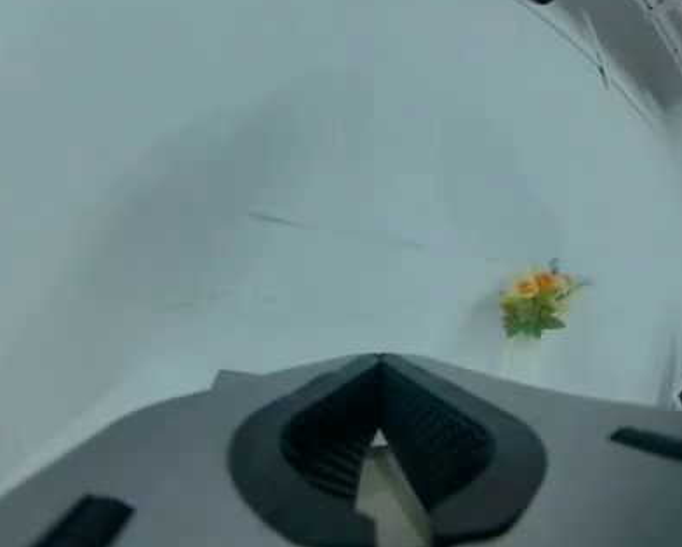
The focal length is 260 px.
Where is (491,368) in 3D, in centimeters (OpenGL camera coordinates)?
(32.9, -22.5, -52.9)

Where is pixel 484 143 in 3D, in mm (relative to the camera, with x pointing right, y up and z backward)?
(338, 301, -512)

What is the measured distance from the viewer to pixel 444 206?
494 mm

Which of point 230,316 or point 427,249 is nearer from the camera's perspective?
point 230,316

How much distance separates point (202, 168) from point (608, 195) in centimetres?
123.1

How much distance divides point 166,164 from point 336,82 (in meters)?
0.354

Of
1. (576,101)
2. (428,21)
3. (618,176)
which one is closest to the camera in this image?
(428,21)

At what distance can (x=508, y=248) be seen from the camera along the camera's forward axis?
533 mm

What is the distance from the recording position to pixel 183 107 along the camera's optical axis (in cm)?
38.5

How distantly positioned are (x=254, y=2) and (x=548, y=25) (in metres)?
1.161

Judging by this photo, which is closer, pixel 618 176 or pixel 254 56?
pixel 254 56

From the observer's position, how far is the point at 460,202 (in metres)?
0.501

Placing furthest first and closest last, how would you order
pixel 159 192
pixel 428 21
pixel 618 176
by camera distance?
pixel 618 176
pixel 428 21
pixel 159 192

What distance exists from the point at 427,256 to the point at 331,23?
55.9 centimetres

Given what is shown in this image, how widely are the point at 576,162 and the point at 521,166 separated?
0.309 m

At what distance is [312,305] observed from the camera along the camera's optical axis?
0.448 m

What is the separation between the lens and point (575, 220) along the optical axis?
590 millimetres

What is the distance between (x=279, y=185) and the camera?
429 mm

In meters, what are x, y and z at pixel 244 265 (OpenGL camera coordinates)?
(-0.157, 0.010, -0.424)

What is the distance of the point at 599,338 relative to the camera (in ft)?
2.085

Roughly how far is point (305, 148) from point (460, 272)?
38.9 centimetres

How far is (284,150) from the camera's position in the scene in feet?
1.401
